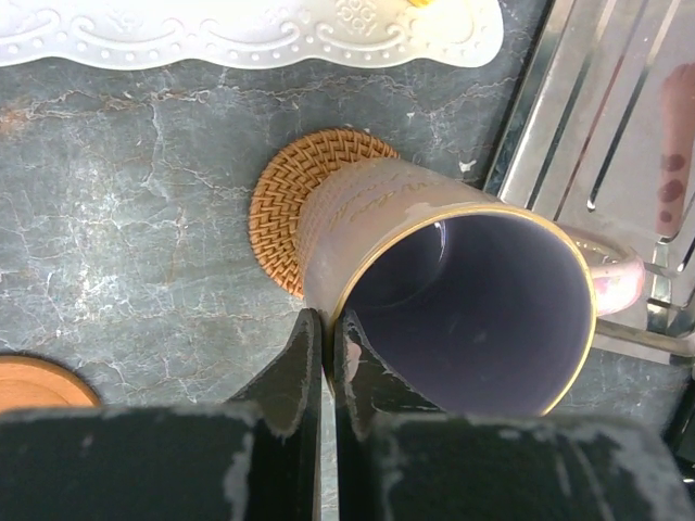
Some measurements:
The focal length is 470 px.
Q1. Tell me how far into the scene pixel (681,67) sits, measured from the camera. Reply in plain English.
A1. The z-distance from the camera to pixel (681,67) is 30.3 centimeters.

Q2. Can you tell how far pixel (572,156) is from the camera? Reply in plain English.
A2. In this image, the depth of pixel (572,156) is roughly 29.8 centimeters.

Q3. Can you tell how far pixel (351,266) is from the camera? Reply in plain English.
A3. Pixel (351,266) appears at a camera distance of 13.0 centimeters.

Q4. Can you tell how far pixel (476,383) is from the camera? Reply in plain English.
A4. Along the camera's viewing axis, pixel (476,383) is 17.0 centimeters out.

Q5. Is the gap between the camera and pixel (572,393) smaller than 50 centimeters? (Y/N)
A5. Y

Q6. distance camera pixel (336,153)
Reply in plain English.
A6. Pixel (336,153) has a depth from the camera of 24.8 centimeters.

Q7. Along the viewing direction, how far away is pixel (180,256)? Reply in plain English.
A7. The distance from the camera to pixel (180,256) is 24.4 centimeters.

